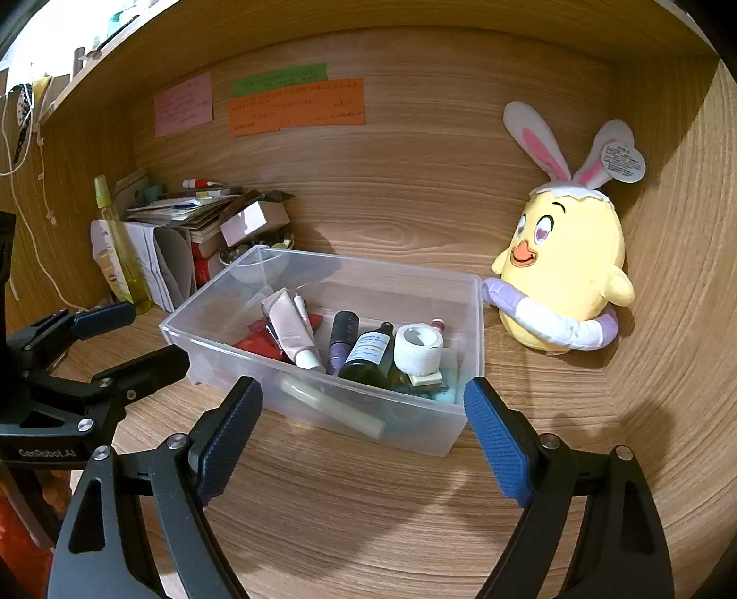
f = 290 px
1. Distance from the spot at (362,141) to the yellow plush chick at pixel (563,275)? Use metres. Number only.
0.278
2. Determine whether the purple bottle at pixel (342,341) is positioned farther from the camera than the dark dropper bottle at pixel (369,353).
yep
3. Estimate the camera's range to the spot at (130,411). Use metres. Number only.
0.210
